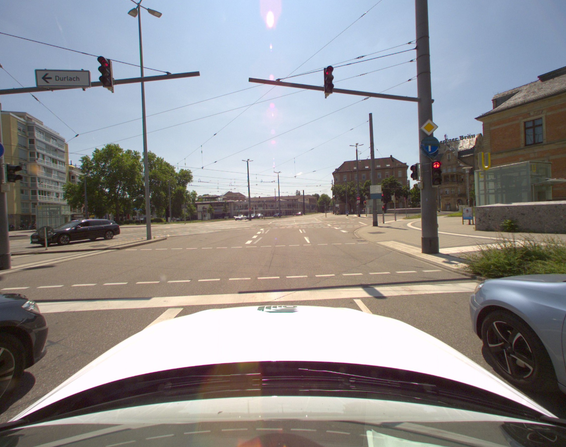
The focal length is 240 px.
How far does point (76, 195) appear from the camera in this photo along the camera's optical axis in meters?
52.9

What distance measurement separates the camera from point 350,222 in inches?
1149

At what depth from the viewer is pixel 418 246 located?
10.2 meters

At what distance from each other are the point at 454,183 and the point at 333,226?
74216 mm

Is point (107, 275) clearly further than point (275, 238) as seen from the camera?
No

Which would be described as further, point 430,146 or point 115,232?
point 115,232

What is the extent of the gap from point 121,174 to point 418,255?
62978 millimetres

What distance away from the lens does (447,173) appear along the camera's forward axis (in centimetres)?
7972

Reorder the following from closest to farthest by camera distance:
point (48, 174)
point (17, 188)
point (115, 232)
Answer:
point (115, 232) < point (17, 188) < point (48, 174)

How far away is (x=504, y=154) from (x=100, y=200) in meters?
76.4

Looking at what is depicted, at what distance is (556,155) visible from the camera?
75.0 feet

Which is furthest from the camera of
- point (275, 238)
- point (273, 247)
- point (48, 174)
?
point (48, 174)

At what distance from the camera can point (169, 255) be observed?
942cm

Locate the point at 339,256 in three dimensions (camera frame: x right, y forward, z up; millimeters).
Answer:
(1937, 8521, -1130)

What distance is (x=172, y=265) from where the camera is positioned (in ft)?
24.5

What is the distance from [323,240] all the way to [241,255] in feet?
19.9

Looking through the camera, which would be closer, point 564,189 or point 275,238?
point 275,238

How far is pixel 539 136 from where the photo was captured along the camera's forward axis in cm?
2746

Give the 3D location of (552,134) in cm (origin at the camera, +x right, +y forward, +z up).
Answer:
(2467, 2298, 811)

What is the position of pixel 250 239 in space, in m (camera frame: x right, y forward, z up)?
(-2.03, 15.01, -0.97)

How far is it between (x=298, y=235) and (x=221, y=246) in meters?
6.53

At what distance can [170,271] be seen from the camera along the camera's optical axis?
22.2ft

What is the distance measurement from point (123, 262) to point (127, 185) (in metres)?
57.9
